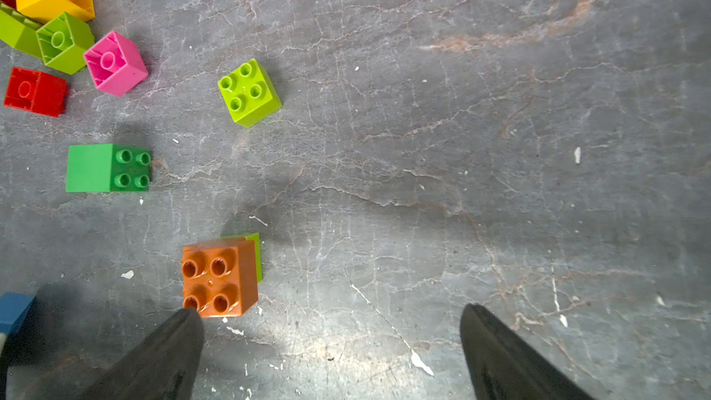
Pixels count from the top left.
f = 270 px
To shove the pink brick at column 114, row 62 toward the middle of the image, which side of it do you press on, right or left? left
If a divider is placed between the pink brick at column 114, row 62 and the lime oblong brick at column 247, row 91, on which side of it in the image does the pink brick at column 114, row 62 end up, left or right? left
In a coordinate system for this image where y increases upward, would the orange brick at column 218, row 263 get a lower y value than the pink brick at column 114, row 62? yes
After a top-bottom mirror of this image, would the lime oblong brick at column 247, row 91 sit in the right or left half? left
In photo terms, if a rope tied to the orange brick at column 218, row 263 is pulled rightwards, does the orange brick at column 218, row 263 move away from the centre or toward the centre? toward the centre
